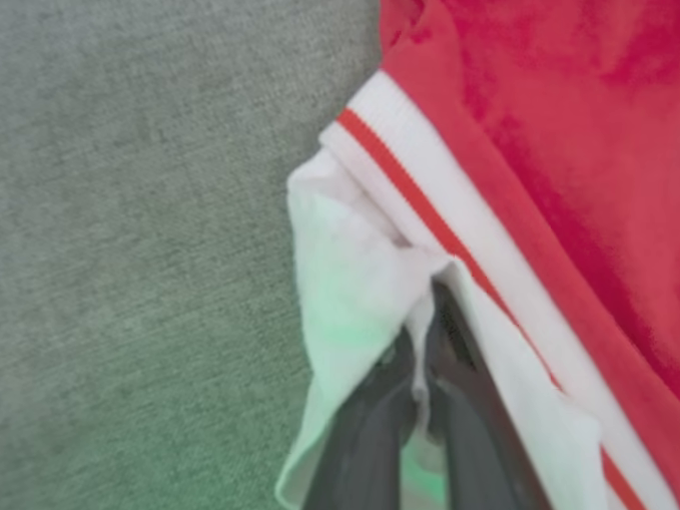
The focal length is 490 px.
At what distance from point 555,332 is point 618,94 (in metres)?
0.066

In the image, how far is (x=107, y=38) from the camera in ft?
0.475

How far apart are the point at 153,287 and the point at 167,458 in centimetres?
4.1

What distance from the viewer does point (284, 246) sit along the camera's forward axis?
13.1cm

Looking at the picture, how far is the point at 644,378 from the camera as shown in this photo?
0.108 m

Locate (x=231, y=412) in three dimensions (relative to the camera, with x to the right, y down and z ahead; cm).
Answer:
(-2.5, 3.8, 12.7)

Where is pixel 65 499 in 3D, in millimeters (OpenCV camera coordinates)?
(-63, 57, 127)

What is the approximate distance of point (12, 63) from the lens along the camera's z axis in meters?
0.145

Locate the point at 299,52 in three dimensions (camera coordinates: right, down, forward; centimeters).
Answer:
(-1.1, -5.7, 14.0)

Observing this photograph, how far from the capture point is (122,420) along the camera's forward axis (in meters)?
0.128

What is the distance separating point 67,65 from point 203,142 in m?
0.045

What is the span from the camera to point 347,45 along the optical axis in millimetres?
140

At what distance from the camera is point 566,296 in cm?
11.1

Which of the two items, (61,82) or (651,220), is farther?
(61,82)

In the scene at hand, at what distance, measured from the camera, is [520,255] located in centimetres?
11.1

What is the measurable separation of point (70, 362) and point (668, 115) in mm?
164

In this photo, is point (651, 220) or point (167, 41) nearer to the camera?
point (651, 220)

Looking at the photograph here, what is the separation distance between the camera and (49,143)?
140 millimetres

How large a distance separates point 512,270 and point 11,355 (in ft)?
0.397
